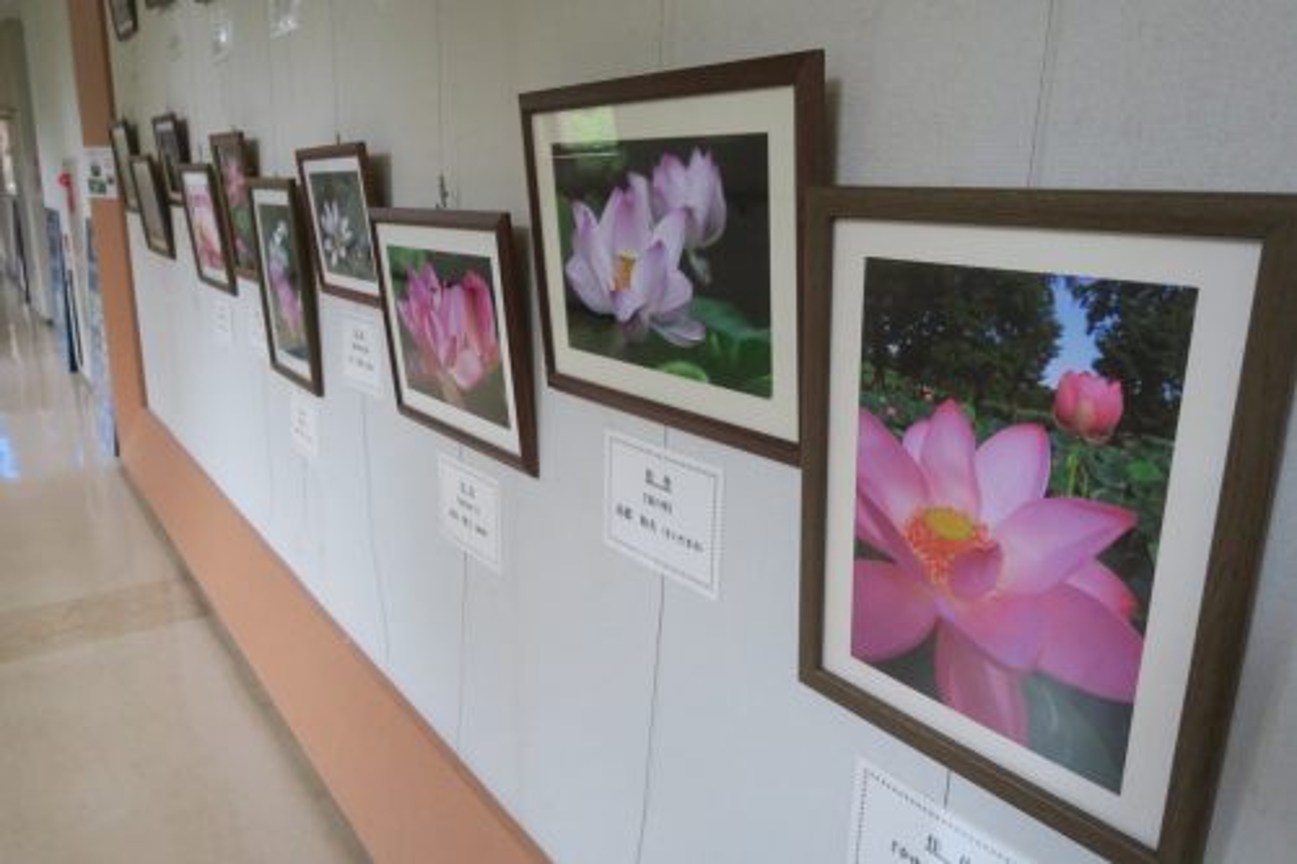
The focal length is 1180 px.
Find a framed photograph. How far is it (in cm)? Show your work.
Pixel: (680, 240)
Edge pixels: (675, 73), (686, 426)
Apparent span = √((686 - 675)² + (426 - 73)²) = 353 px
Real span ≈ 41.2 cm
Distance = focal length · real span / apparent span = 1180 · 41.2 / 353 = 137.7 cm
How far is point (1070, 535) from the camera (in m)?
1.017
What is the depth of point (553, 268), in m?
1.623
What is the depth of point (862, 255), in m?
1.130
